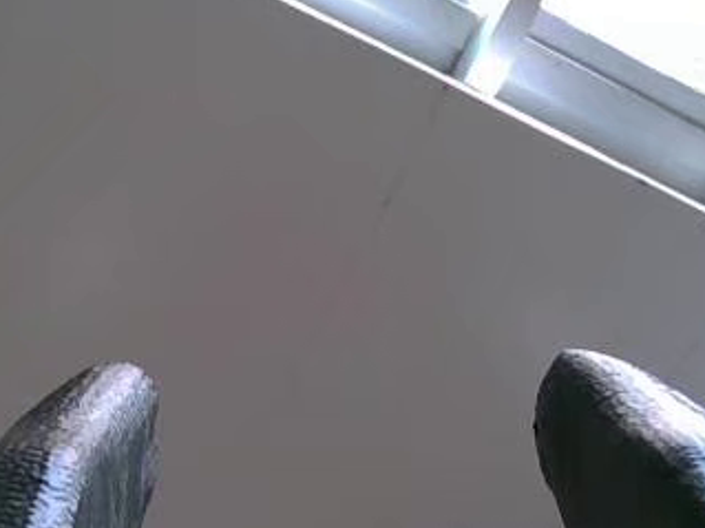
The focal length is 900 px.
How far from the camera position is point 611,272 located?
47.9cm

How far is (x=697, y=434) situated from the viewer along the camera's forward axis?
0.077 meters

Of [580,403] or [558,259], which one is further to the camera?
[558,259]

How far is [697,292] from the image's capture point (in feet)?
1.615

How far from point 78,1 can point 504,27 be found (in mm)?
231

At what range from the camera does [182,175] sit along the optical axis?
427 mm

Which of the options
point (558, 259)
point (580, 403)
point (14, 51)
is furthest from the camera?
point (558, 259)

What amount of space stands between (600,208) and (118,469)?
1.373 ft

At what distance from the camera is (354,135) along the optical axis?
43.7 centimetres

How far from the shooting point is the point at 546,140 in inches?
17.90

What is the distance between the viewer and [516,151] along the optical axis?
1.488 feet

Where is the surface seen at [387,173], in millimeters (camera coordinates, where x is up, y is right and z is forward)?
(44, 16, 445)

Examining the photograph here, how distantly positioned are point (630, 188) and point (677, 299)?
6.8 centimetres

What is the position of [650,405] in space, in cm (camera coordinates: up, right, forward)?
(-1.3, 2.7, 8.4)

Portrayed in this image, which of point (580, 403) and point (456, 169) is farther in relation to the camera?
point (456, 169)

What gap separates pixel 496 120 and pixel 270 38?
117 mm

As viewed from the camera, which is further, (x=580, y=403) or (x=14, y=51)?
(x=14, y=51)

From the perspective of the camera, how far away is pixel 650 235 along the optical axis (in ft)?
1.569

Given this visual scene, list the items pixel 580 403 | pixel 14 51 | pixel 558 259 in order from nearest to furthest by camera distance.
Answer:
pixel 580 403, pixel 14 51, pixel 558 259

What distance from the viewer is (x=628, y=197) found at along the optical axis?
18.54 inches

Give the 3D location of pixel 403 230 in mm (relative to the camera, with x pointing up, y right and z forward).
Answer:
(16, 25, 454)

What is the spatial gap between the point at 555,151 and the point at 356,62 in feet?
0.360

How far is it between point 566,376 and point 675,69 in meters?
0.512
